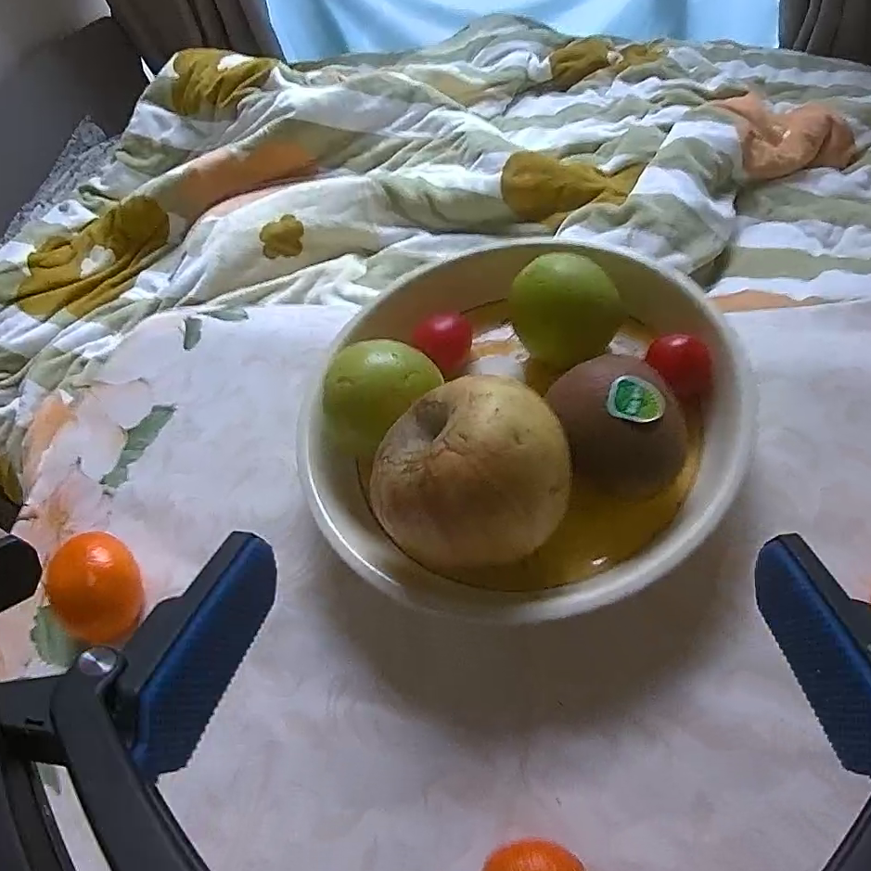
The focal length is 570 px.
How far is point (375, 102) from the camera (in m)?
0.81
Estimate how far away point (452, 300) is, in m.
0.31
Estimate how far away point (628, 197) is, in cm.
61.1
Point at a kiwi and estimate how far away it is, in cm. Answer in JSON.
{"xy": [627, 457], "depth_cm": 20.7}
